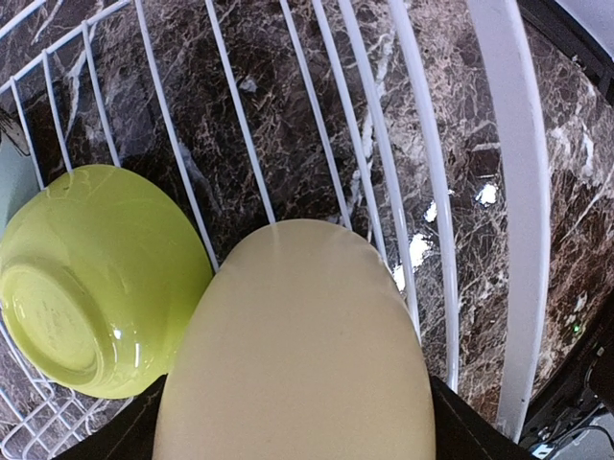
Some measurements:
When the surface at (174, 239) and the surface at (352, 168) are compared by camera distance, the farther is the surface at (352, 168).
Between the surface at (89, 418) and the surface at (78, 345), the one that lies farther from the camera is the surface at (89, 418).
In terms of distance to the camera, between the surface at (150, 273) and the surface at (314, 377) the larger belongs to the surface at (150, 273).
The real-world distance between the surface at (89, 418) and the surface at (352, 168) is approximately 0.30 m.
The surface at (334, 275) appears at a camera distance of 0.10 m.
distance from the surface at (334, 275) to the surface at (150, 273) is roughly 0.06 m
